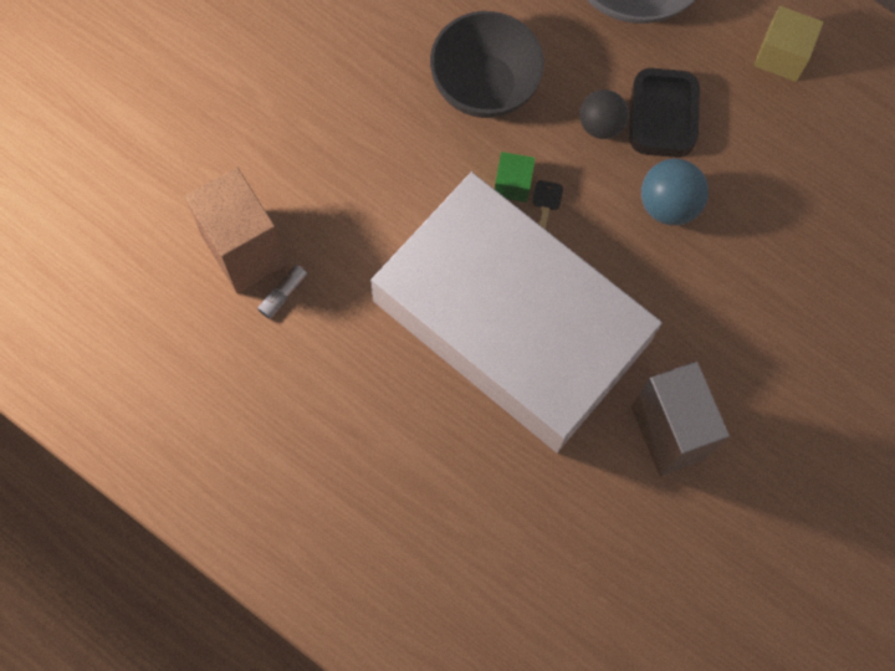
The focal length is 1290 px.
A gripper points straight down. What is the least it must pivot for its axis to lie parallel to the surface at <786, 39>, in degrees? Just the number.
90
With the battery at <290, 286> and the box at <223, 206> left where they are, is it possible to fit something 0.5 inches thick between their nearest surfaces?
No.
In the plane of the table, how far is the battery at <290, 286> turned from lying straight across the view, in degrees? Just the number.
52
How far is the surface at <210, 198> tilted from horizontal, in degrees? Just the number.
0
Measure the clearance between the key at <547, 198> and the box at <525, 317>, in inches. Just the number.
0.3
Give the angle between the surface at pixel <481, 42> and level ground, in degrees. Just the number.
48
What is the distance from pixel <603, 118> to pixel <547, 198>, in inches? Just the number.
3.3
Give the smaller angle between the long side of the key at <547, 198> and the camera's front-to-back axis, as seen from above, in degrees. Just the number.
8
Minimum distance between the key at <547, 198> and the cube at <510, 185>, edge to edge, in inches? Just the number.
0.2
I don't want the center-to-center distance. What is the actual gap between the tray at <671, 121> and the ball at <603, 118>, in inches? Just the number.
0.2
